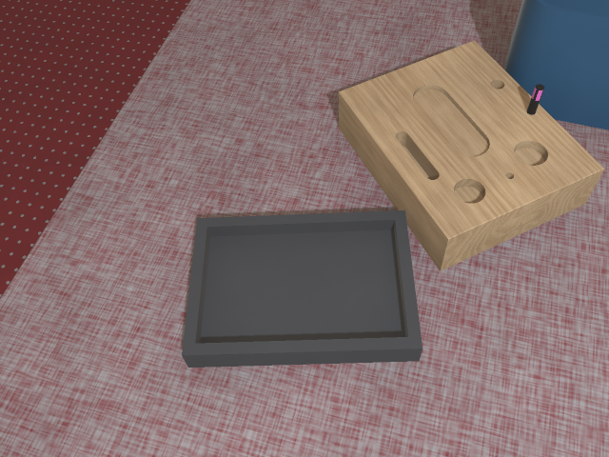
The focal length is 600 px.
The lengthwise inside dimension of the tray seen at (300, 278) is 12 centimetres.
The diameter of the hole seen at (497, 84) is 1 centimetre.
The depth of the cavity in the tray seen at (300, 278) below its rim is 1 centimetre.
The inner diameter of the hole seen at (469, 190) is 2 centimetres.
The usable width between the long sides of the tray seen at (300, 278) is 8 centimetres.
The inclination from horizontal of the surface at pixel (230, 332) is 0°.
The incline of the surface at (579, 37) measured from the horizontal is 90°.
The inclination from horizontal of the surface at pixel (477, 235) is 90°.
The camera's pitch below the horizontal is 56°.
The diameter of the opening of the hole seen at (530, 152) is 2 centimetres.
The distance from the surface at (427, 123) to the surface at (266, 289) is 15 centimetres.
